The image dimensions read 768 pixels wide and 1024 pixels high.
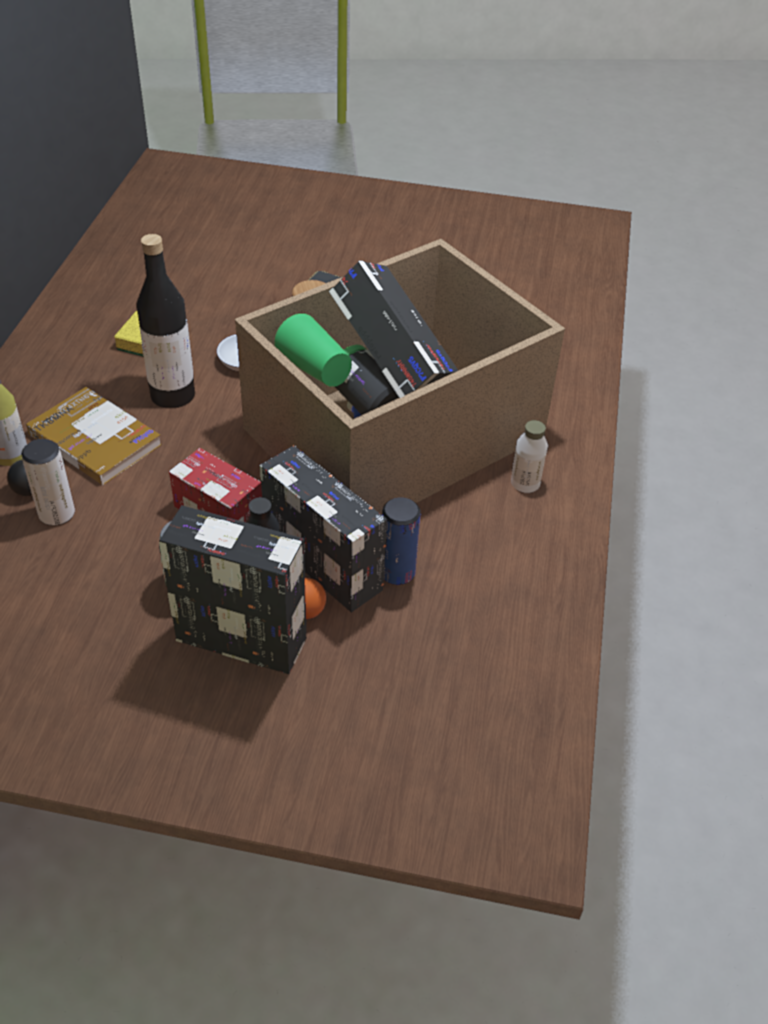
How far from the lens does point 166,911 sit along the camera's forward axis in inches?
77.05

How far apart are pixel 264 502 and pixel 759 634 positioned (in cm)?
143.7

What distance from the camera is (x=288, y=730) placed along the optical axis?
1.382 meters

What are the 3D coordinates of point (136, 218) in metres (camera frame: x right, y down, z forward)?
(-0.509, -0.604, 2.214)

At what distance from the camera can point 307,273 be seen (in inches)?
82.58

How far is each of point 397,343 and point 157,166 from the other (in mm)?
1086

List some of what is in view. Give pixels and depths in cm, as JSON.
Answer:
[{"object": "box", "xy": [213, 486], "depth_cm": 157.7}, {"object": "bottle", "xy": [529, 458], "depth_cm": 164.6}]

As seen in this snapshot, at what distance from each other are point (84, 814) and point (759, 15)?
4436 mm

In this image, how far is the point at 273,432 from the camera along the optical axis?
1684 millimetres

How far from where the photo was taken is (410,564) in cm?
152.9

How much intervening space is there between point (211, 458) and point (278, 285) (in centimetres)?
57.4

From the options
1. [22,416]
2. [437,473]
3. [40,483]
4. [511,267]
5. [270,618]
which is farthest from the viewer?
[511,267]

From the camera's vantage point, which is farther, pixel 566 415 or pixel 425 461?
pixel 566 415

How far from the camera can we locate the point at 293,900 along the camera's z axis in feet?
6.494

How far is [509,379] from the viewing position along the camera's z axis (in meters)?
1.624

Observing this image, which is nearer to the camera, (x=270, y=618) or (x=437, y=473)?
(x=270, y=618)

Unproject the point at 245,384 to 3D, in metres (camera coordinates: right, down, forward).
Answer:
(-0.218, -0.201, 1.694)

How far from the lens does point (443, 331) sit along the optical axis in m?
1.883
